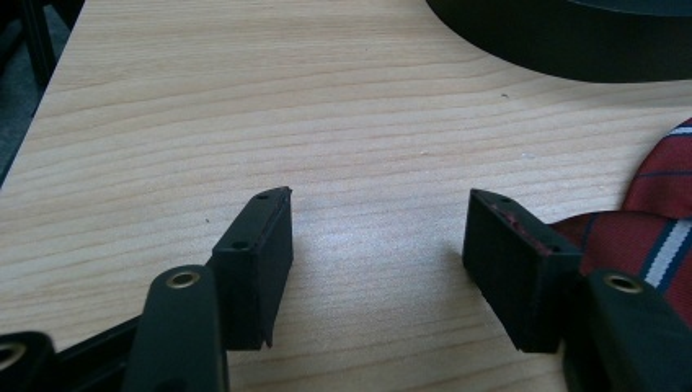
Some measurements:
What's the camera depth reading for the striped wing near (653, 237)? Use a full sentence.
=> The distance between the camera and the striped wing near (653, 237) comes out to 102 mm.
Pixel (580, 204) nearer to the lens than pixel (416, 79)? Reply YES or NO.
=> YES.
distance from camera to pixel (472, 299)? Tell me briefly.
=> The distance between the lens and pixel (472, 299) is 103 mm.
Which has the larger distance to the camera, pixel (575, 183) or pixel (275, 353)? Use a full sentence.
=> As for pixel (575, 183) and pixel (275, 353), the farther away is pixel (575, 183).
Depth to pixel (39, 258), please. Tell me briefly.
=> The z-distance from the camera to pixel (39, 258) is 107 mm.
Compute the norm of the vector from the striped wing near (653, 237) to pixel (580, 204). Use a full sentence.
=> The vector from the striped wing near (653, 237) to pixel (580, 204) has a length of 22 mm.
